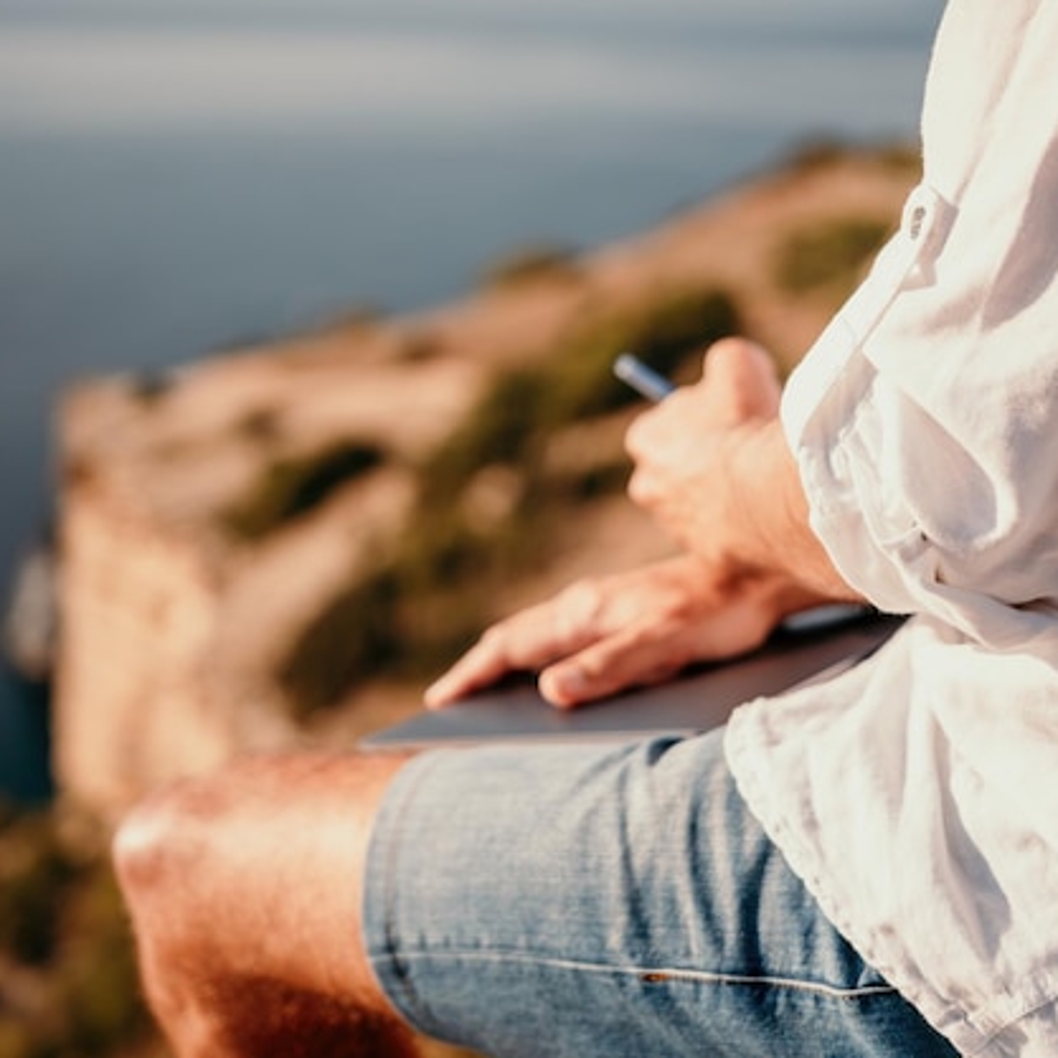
depth from camera for the laptop at [655, 704]
[centimetres] Number only.
Answer: 118.0
